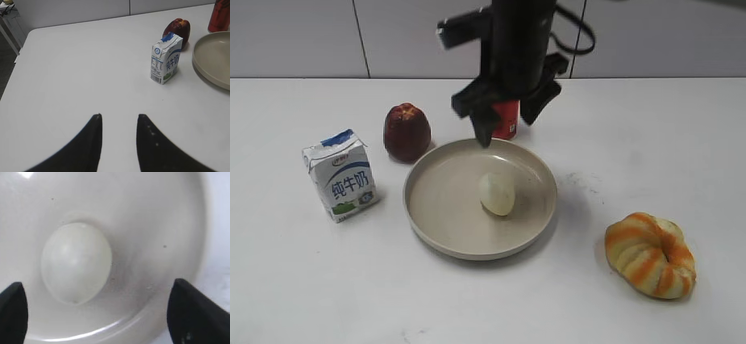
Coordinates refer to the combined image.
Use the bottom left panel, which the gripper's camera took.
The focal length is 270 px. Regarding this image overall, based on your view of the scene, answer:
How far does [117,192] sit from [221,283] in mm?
123

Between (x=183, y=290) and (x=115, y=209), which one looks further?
(x=115, y=209)

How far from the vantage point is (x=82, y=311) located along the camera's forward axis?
23.6 centimetres

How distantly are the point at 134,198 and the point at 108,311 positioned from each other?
0.324 ft

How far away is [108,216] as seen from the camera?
0.209 meters

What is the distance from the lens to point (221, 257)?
0.237 m

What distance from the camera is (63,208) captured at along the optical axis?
21.2 centimetres

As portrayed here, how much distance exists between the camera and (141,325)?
0.241 m

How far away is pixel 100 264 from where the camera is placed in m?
0.221

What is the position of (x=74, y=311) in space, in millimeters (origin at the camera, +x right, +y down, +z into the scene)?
(-35, 47, 236)

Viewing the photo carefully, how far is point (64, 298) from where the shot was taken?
232 millimetres

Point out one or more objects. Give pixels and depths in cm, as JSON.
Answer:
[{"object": "egg", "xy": [76, 262], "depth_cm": 22.2}]

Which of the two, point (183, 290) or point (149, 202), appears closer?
point (183, 290)

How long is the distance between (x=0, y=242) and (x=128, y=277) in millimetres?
112

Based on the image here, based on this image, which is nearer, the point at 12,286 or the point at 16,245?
the point at 12,286

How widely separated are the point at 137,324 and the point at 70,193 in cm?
12.5

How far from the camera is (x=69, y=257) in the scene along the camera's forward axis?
0.725 feet

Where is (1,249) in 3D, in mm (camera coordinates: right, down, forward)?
(-95, -7, 223)
